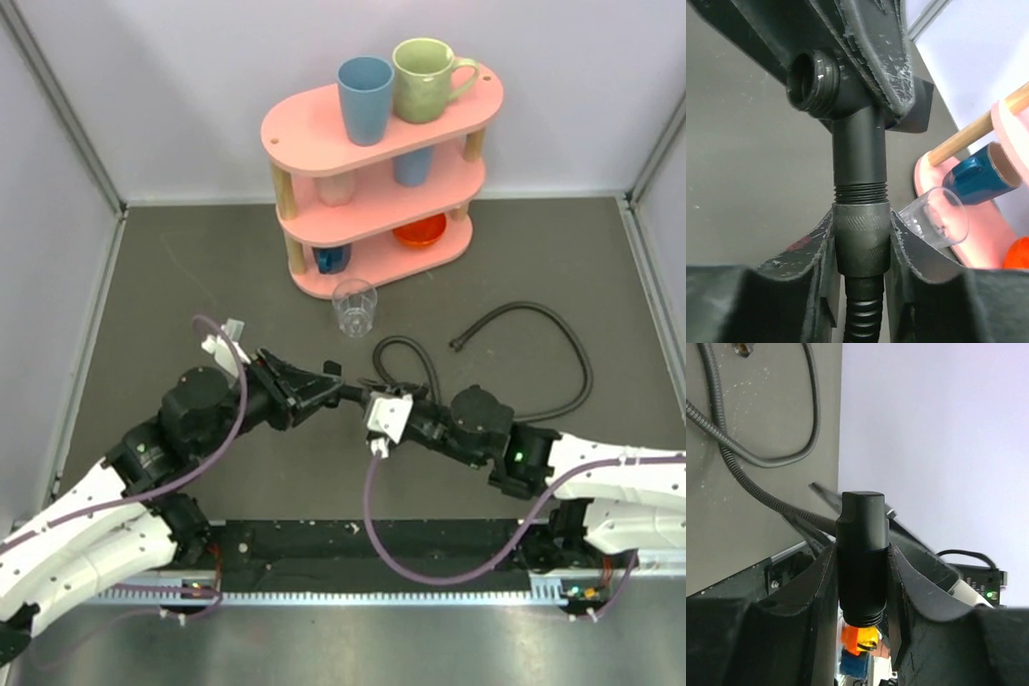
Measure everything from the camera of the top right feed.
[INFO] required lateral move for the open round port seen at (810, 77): left
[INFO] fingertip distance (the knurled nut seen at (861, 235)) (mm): 45
